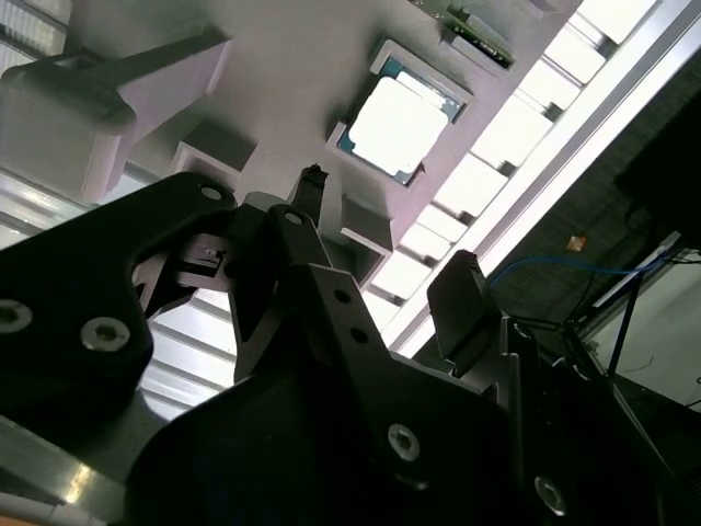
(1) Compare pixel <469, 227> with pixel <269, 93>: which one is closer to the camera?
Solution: pixel <269, 93>
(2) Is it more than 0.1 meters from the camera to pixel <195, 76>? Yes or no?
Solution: yes
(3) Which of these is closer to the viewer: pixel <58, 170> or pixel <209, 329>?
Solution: pixel <58, 170>
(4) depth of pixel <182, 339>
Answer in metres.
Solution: 0.35 meters
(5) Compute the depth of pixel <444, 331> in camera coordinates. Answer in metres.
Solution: 0.13 meters
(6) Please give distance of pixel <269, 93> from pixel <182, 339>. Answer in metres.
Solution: 0.21 meters
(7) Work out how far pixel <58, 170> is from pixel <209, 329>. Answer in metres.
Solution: 0.24 meters
